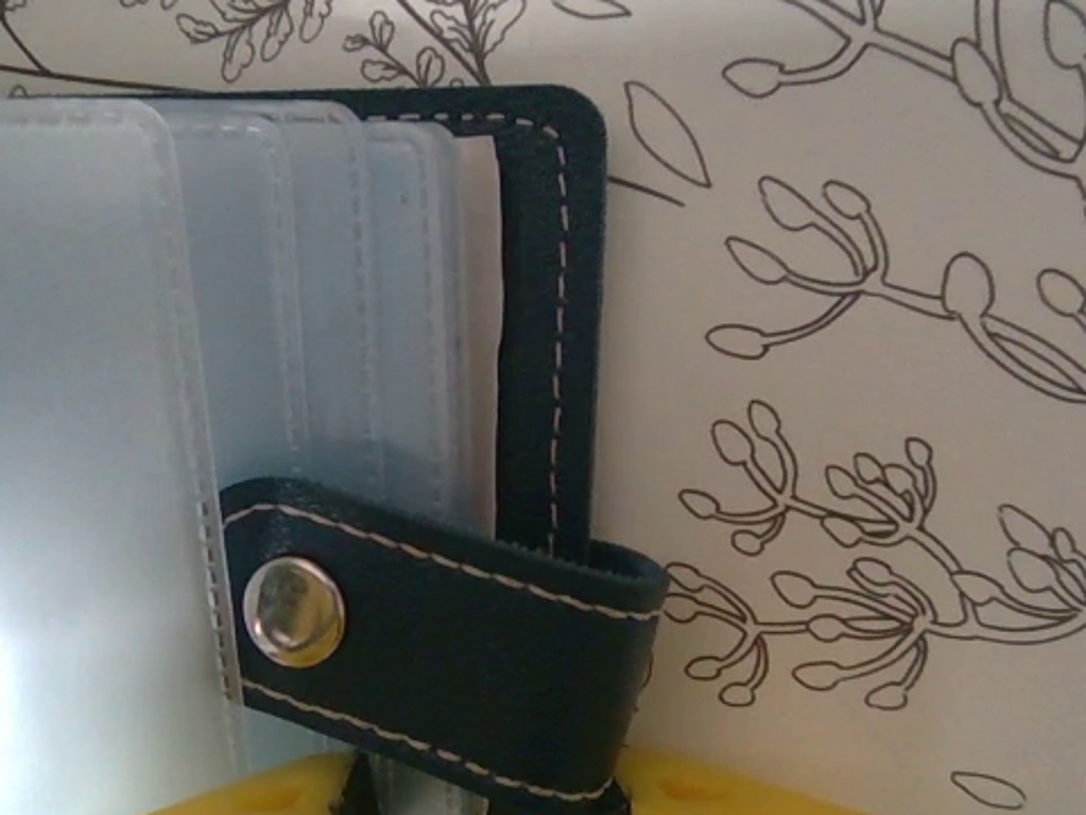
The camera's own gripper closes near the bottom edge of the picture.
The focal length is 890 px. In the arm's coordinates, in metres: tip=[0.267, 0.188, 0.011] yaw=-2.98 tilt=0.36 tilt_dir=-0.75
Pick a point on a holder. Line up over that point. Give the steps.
Holder: pixel (530, 338)
Spot straight below the gripper: (479, 786)
Offset right in the image ≈ 0.006 m
Offset up in the image ≈ 0.048 m
Image right, in the arm's axes = (cos(yaw), sin(yaw)) = (cos(-2.98), sin(-2.98)) = (-0.987, -0.161)
Image up, in the arm's axes = (-sin(yaw), cos(yaw)) = (0.161, -0.987)
Move = offset right × image right + offset up × image up = 0.006 × (-0.987, -0.161) + 0.048 × (0.161, -0.987) = (0.002, -0.048) m
New position = tip + move = (0.267, 0.188) + (0.002, -0.048) = (0.269, 0.140) m
Distance to move = √(0.002² + (-0.048)²) = 0.048 m
Lined up before moving (within 0.02 m)? 0.048 ≥ 0.02, so no
